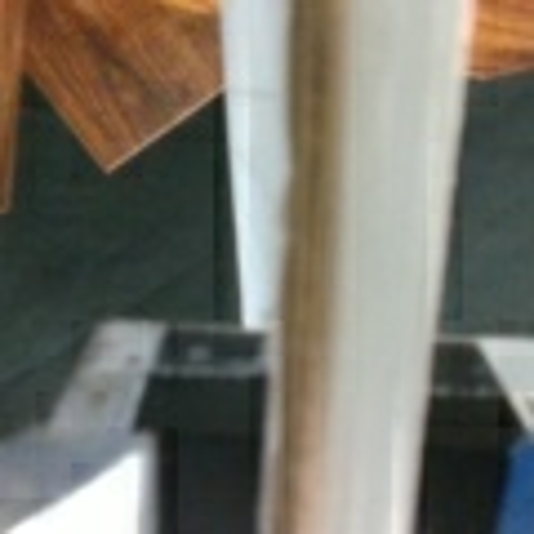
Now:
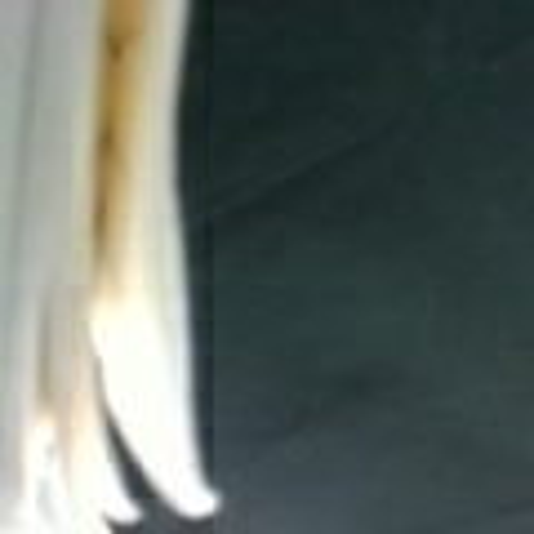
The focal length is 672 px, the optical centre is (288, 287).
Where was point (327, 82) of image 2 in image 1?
[163, 229]
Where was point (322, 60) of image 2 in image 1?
[158, 215]
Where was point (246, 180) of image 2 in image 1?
[116, 299]
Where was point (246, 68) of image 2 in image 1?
[105, 225]
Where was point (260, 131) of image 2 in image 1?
[121, 265]
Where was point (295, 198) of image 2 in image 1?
[154, 308]
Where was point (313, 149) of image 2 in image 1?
[161, 273]
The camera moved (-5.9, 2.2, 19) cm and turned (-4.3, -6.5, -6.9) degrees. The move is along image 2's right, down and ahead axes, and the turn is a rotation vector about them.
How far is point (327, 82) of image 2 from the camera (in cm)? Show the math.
Match in image 1: (163, 229)
Lens distortion: small
With the camera's turn undone = (163, 229) rotated by (4.3, 6.5, 6.9) degrees = (250, 169)
Shift in y = 169 - 82 = 87 px
Pixels from centre = 169 - 287 = -118 px
Depth = (focal length × move down - pixels from centre × move ahead) / shift = (672 × 2.2 - (-118) × 19) / 87 = (1478.4 - (-2242)) / 87 = 3720.4 / 87 = 42.8 cm
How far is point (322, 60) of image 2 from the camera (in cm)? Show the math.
Match in image 1: (158, 215)
Lens distortion: small
With the camera's turn undone = (158, 215) rotated by (4.3, 6.5, 6.9) degrees = (247, 154)
Shift in y = 154 - 60 = 94 px
Pixels from centre = 154 - 287 = -133 px
Depth = (focal length × move down - pixels from centre × move ahead) / shift = (672 × 2.2 - (-133) × 19) / 94 = (1478.4 - (-2527)) / 94 = 4005.4 / 94 = 42.6 cm
